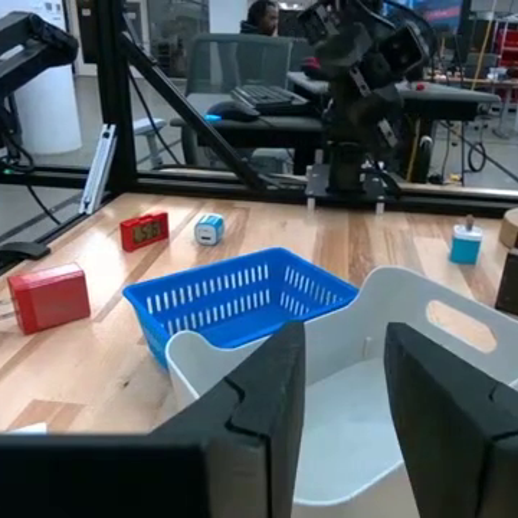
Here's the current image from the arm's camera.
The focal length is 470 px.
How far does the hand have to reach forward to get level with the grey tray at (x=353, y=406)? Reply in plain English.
Only counting the approach direction, the grey tray at (x=353, y=406) is forward of the fingertip plane by 7.0 in.

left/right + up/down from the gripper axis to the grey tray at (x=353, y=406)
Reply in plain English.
To line the gripper up with the grey tray at (x=353, y=406) in its own frame, it should move 1.0 in to the right and 6.2 in down.

